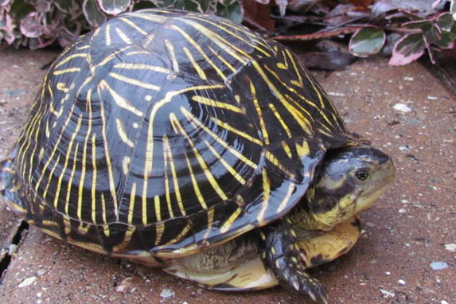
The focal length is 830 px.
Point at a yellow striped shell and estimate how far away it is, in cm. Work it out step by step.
Location: (169, 136)
Opposite edges: (0, 172), (329, 103)
Size in pixels = sqrt((329 - 0)^2 + (172 - 103)^2) = 336 px
Physical size: about 12.5 cm
Distance from the camera = focal length * physical size / size in pixels = 830 * 12.5 / 336 = 30.9 cm
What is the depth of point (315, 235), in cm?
32.1
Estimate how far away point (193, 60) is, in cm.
31.1
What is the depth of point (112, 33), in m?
0.326
